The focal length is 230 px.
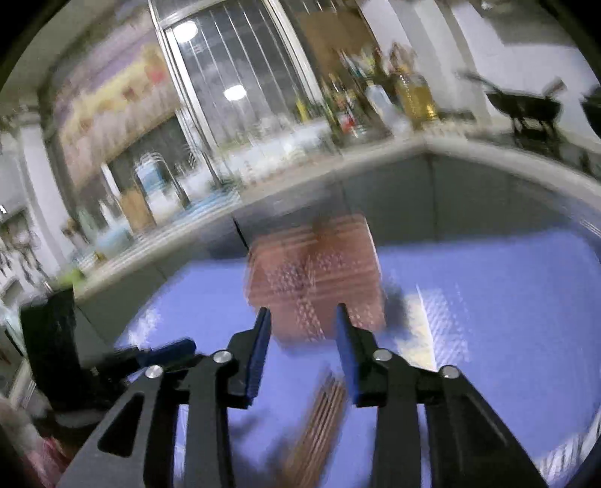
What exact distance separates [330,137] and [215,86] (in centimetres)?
84.5

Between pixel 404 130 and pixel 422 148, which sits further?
pixel 404 130

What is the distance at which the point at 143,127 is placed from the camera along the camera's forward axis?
96.1 cm

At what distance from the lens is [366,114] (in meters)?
0.922

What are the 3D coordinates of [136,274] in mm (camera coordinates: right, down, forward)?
(-669, 74, 765)

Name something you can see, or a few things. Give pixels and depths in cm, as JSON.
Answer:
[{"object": "pink basket", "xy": [316, 270], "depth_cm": 31.8}, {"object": "dark chopstick", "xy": [240, 233], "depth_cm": 75.2}]

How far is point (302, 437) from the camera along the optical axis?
0.195 meters

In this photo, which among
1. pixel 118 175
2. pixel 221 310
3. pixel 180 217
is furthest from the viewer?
pixel 118 175

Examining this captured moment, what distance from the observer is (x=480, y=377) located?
16.7 cm

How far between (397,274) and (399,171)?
0.517 m

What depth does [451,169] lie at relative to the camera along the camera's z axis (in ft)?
1.997

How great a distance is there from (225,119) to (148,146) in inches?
19.68

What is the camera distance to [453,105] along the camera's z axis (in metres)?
0.791

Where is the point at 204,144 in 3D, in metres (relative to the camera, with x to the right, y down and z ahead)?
(-0.544, -0.630, 1.117)

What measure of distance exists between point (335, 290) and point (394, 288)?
0.497ft

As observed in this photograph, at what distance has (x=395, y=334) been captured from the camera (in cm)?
26.6

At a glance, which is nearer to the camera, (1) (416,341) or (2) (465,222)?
(1) (416,341)

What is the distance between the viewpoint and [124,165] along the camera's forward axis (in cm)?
106.0
